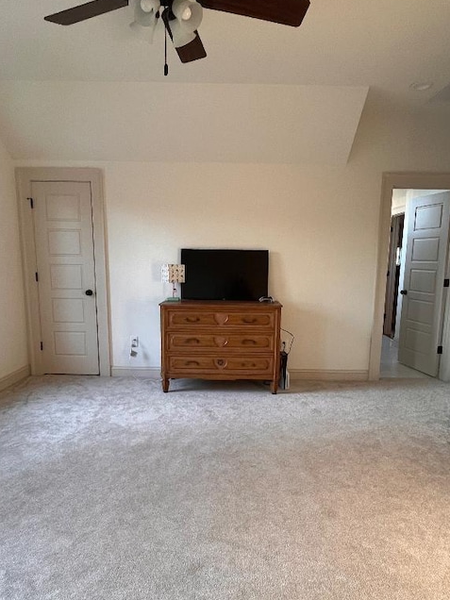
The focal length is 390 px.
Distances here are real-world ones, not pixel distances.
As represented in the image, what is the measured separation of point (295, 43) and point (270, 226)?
1.77 m

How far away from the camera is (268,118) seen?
12.4 feet

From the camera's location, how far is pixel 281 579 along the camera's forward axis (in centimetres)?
155

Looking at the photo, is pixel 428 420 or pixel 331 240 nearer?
pixel 428 420

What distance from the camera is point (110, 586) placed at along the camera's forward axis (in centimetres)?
153

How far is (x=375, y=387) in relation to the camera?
4.11 metres

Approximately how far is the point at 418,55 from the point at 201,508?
3.43 meters

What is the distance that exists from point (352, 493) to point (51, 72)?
3.98 metres

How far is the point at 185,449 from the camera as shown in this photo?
2713 mm

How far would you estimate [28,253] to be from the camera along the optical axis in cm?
445

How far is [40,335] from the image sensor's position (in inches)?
178

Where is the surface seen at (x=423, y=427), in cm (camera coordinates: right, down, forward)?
(165, 107, 307)

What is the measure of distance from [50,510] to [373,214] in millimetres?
3950

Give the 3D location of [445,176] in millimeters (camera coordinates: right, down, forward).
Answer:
(2370, -1304, 4140)

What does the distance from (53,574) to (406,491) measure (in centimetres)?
191

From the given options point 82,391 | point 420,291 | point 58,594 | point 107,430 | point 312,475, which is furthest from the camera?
point 420,291

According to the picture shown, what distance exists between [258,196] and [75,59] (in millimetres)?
2015

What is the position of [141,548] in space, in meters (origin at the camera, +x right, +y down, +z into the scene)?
(-0.39, 1.17, 1.75)

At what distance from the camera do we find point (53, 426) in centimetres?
312

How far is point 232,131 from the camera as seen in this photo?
155 inches

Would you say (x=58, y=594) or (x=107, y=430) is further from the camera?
(x=107, y=430)

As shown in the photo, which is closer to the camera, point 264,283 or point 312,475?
point 312,475

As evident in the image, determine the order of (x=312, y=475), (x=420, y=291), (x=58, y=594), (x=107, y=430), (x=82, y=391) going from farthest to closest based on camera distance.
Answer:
(x=420, y=291), (x=82, y=391), (x=107, y=430), (x=312, y=475), (x=58, y=594)
